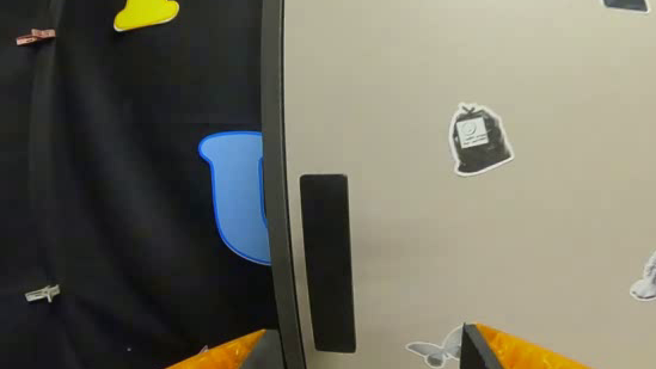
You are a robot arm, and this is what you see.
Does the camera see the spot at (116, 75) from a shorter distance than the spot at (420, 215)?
No.
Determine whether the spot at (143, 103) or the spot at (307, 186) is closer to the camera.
spot at (307, 186)
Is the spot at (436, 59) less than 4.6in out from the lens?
No.
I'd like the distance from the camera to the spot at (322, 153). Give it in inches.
10.0
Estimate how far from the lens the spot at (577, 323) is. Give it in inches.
9.5
